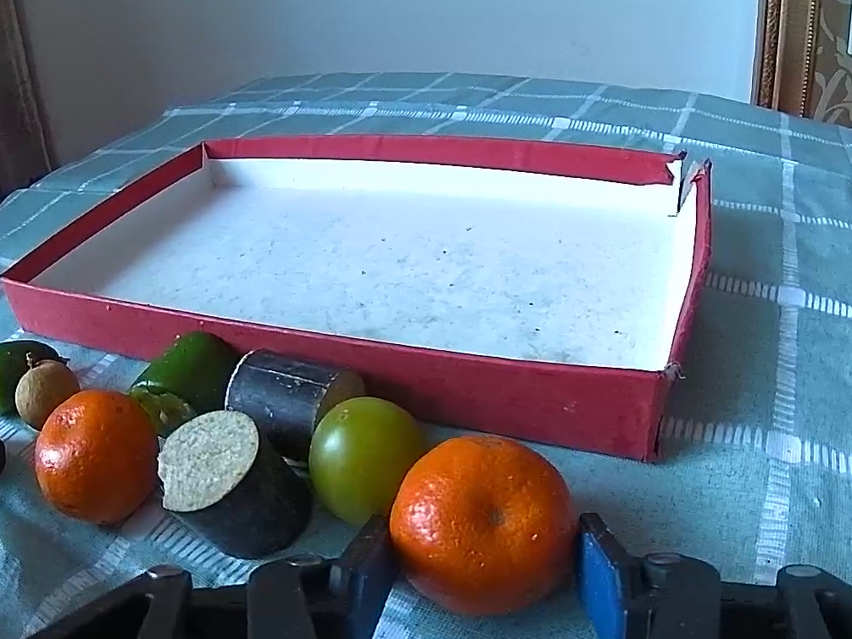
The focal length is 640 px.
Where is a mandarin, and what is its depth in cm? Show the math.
Position in the image: (482, 516)
Opposite edges: (389, 525), (576, 525)
Size in the image = 576 - 389 = 187 px
True size ~ 3.9 cm
Distance from the camera = focal length * true size / size in the image = 640 * 3.9 / 187 = 13.3 cm
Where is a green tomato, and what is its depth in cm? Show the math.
Position in the image: (364, 443)
Opposite edges: (329, 509), (391, 404)
Size in the image = sqrt((391 - 329)**2 + (509 - 404)**2) = 122 px
True size ~ 3.3 cm
Distance from the camera = focal length * true size / size in the image = 640 * 3.3 / 122 = 17.3 cm
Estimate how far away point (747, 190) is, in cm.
37.0
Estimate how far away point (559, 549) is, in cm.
12.6
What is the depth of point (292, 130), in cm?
50.2
